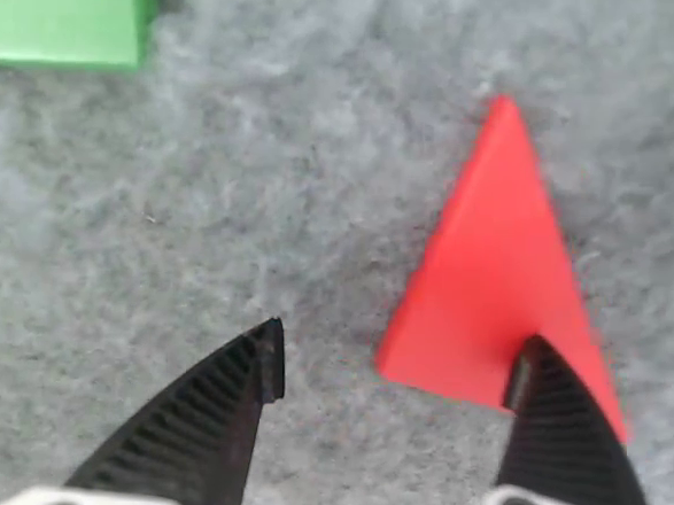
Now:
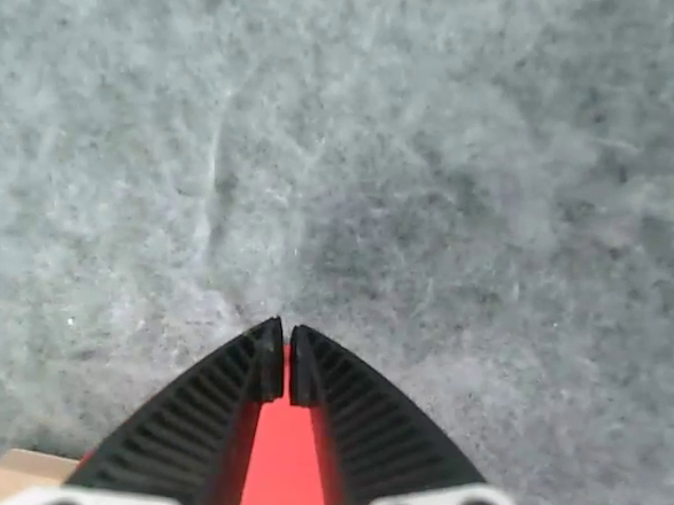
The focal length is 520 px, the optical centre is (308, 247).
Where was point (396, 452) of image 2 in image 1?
on the gripper
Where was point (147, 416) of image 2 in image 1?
on the gripper
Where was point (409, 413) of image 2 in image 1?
on the gripper
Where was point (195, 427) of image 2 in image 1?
on the gripper
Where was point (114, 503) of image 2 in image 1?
on the gripper
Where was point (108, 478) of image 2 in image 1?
on the gripper
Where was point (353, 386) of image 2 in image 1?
on the gripper
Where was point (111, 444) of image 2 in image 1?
on the gripper
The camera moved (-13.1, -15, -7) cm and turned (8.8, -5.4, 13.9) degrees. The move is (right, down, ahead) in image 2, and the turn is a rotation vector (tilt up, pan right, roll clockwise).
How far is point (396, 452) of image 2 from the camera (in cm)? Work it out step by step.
Match in image 1: it moves with the camera, so can't triangulate
Estimated depth ≈ 8.6 cm
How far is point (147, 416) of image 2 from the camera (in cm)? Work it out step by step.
Match in image 1: it moves with the camera, so can't triangulate
Estimated depth ≈ 9.3 cm
